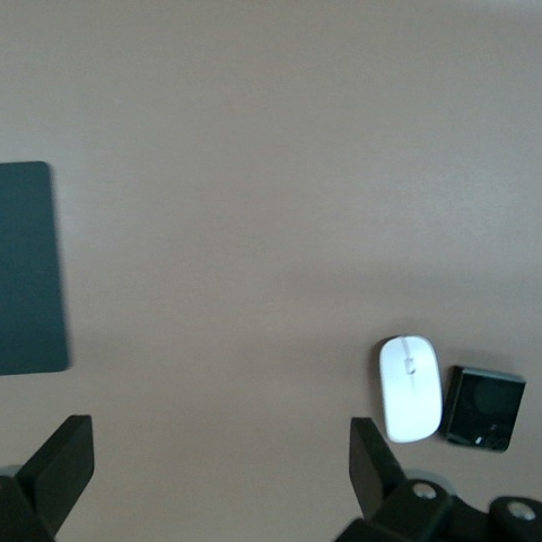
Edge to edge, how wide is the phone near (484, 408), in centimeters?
7.9 centimeters

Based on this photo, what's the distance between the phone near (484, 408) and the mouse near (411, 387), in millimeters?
95 millimeters

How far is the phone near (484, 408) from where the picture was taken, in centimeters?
46.1 centimeters

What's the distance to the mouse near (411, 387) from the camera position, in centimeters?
43.8 centimeters

